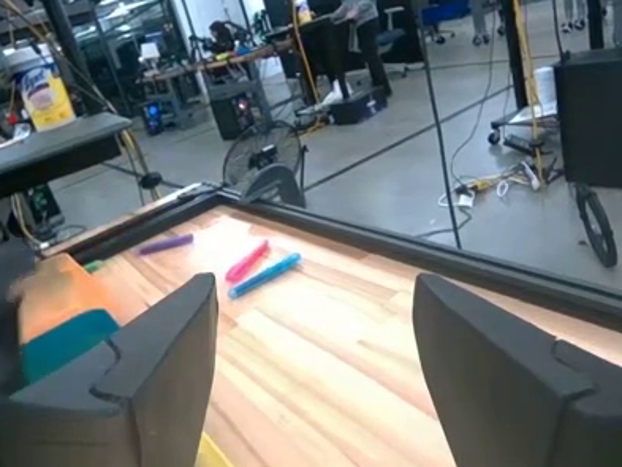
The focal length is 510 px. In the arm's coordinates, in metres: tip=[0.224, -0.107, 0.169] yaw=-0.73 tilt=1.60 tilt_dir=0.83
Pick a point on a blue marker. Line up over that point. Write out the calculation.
Blue marker: pixel (292, 260)
Where the gripper would land: below the image
Offset right in the image ≈ -0.037 m
Offset up in the image ≈ 0.407 m
Image right, in the arm's axes = (cos(yaw), sin(yaw)) = (cos(-0.73), sin(-0.73)) = (0.745, -0.667)
Image up, in the arm's axes = (-sin(yaw), cos(yaw)) = (0.667, 0.745)
Move = offset right · image right + offset up · image up = -0.037 · (0.745, -0.667) + 0.407 · (0.667, 0.745) = (0.244, 0.328) m
Goal = tip + move = (0.224, -0.107) + (0.244, 0.328) = (0.468, 0.221) m
Length of the move = √(0.244² + 0.328²) = 0.409 m
Already lined up (within 0.02 m)? 0.409 ≥ 0.02, so no
